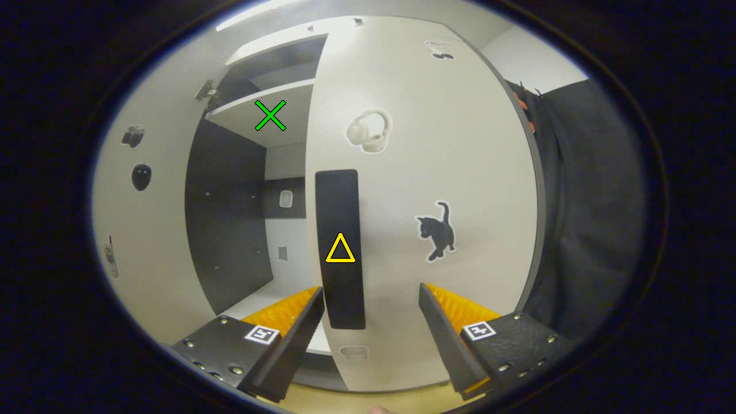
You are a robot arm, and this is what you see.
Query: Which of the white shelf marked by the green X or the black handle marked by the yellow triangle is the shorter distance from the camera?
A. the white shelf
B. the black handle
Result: B.
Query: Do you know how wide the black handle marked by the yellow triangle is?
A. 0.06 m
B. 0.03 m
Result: B.
